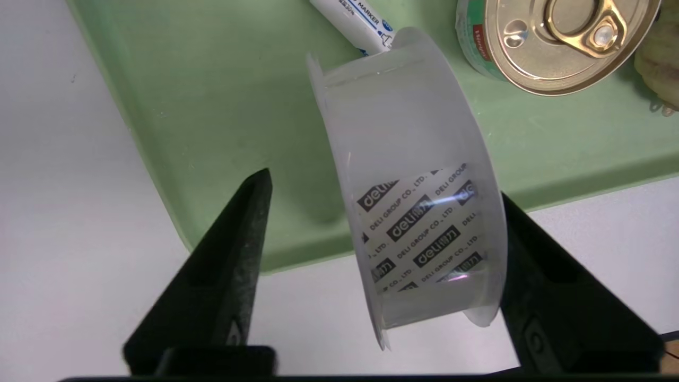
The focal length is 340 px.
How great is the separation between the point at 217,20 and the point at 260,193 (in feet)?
0.291

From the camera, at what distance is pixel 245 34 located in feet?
0.496

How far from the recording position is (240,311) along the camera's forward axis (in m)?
0.084

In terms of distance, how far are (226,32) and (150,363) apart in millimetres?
137

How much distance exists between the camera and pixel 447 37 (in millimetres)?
158

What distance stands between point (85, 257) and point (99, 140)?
70 mm

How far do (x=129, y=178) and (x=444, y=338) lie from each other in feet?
0.719

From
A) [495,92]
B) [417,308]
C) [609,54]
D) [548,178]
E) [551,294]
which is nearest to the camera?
[551,294]

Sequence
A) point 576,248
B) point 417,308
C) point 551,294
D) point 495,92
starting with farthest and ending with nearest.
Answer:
point 576,248, point 495,92, point 417,308, point 551,294

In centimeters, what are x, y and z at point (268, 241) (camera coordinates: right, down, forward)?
(-4.0, 2.7, 19.3)

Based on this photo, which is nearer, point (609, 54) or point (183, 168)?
point (609, 54)

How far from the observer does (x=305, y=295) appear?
8.32 inches

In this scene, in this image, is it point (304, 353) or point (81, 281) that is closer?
point (81, 281)

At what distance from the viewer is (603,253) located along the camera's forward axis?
0.711 ft

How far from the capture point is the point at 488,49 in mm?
128

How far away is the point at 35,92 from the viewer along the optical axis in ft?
0.509

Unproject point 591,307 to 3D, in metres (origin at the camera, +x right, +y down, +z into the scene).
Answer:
(0.053, 0.024, 0.071)

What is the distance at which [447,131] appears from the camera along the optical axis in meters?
0.080

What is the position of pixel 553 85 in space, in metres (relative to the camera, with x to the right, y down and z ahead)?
(0.086, -0.043, 0.136)

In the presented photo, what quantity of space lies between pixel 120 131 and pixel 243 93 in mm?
64

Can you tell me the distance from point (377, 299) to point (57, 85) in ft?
0.564

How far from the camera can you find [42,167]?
16.8cm

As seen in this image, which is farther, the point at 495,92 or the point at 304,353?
the point at 304,353
